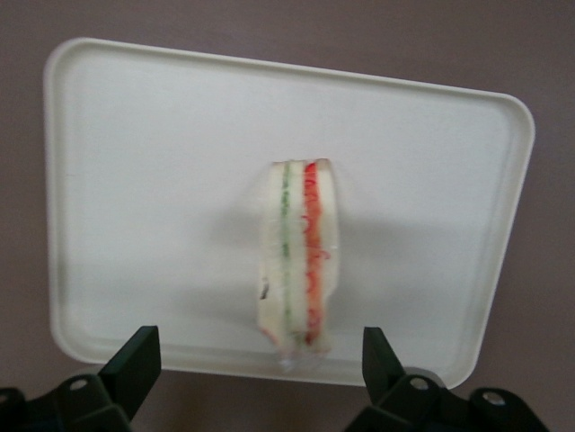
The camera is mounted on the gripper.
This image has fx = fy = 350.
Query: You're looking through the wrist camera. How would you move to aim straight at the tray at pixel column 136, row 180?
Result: 4.4in to the left and 2.5in up
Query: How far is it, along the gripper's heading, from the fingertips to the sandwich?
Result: Roughly 2.7in
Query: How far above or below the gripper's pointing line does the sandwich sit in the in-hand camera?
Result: 0.7in up
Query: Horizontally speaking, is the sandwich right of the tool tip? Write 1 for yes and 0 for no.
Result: 1
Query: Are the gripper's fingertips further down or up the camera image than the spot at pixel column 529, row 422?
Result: Up
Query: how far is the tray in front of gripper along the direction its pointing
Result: Roughly 5.2in
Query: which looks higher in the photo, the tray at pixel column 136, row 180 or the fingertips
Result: The tray at pixel column 136, row 180
